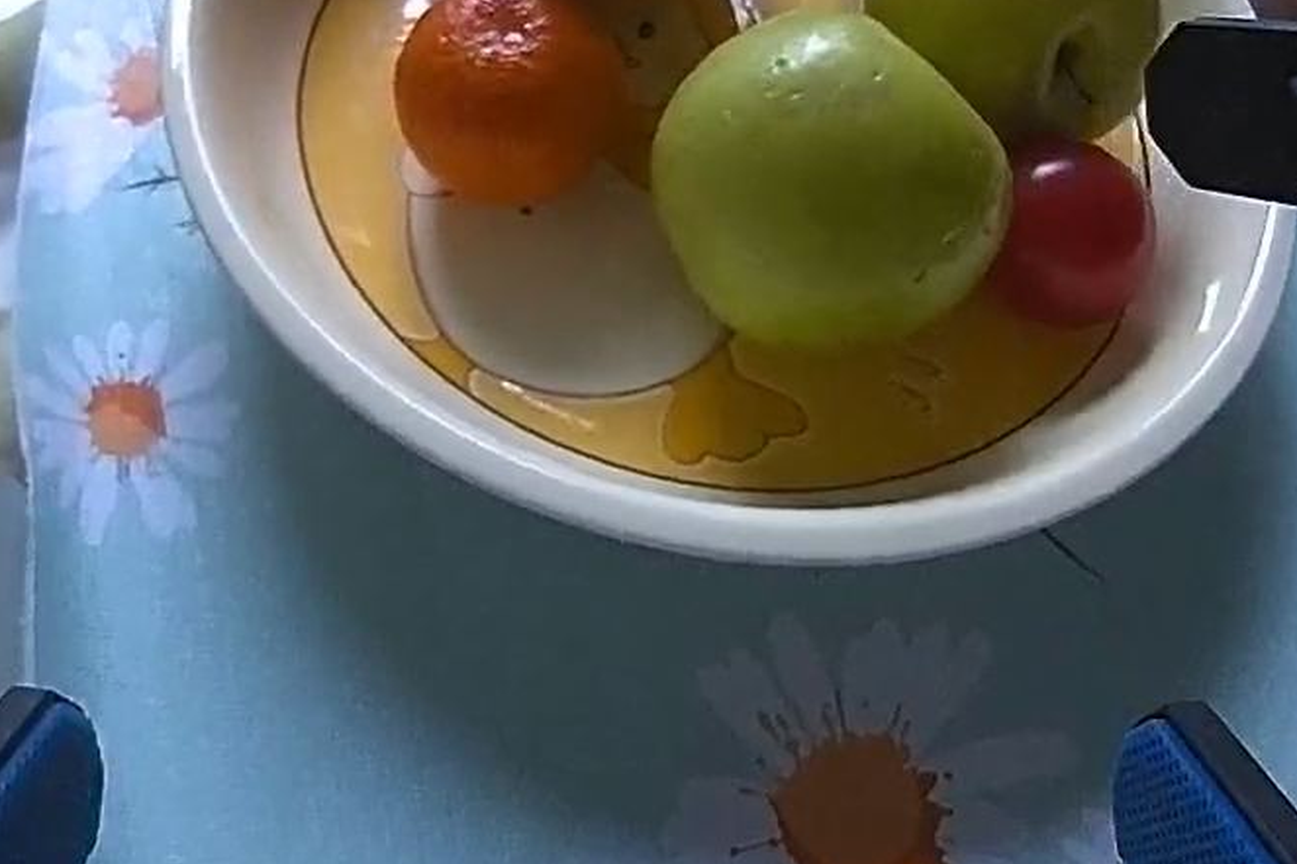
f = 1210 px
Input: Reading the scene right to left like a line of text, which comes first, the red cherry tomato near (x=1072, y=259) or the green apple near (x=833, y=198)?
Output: the red cherry tomato
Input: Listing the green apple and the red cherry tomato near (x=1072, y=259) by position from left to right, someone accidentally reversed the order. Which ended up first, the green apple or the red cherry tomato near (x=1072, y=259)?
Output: the red cherry tomato
